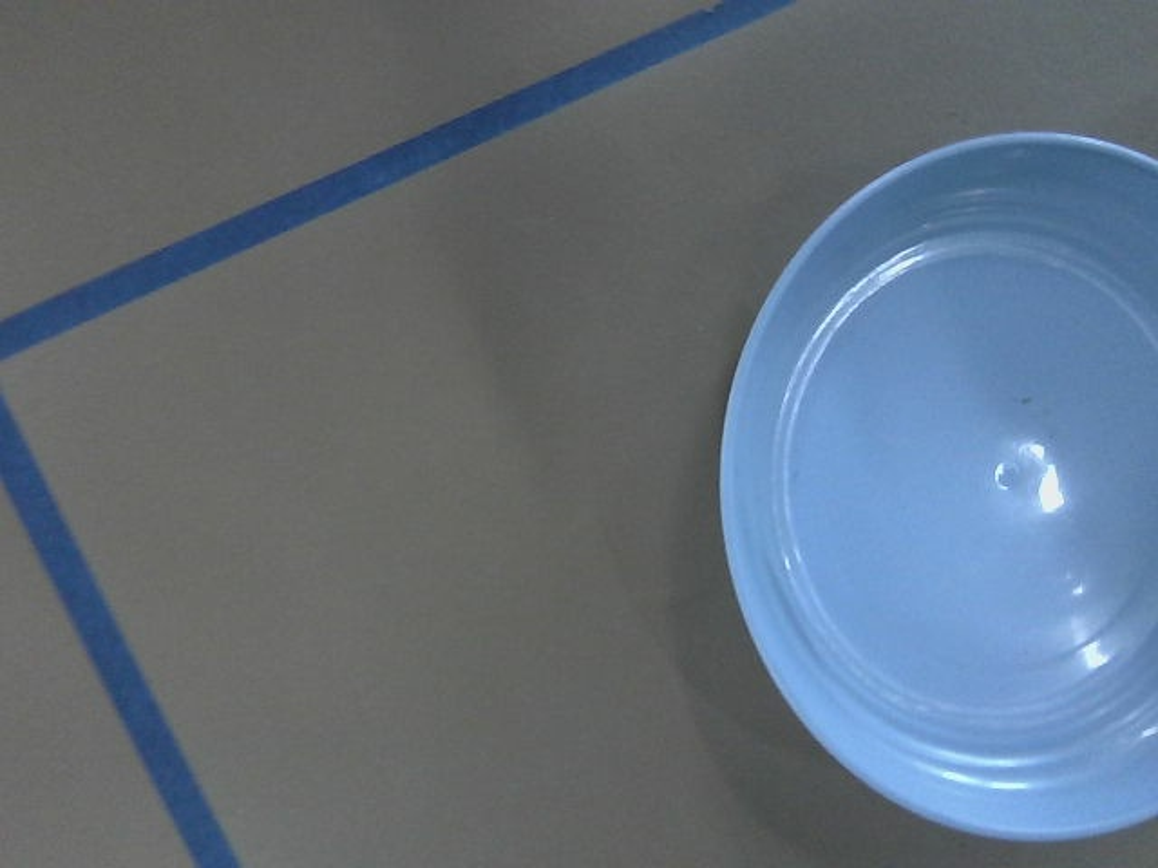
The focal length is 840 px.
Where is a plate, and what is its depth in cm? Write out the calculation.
Pixel: (938, 462)
Endpoints: (939, 150), (939, 820)
Apparent span = 820 - 150 = 670 px
True span: about 18.2 cm
Depth = focal length * true span / apparent span = 840 * 18.2 / 670 = 22.8 cm
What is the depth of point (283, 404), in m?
0.23
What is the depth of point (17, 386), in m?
0.22
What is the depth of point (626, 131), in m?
0.25
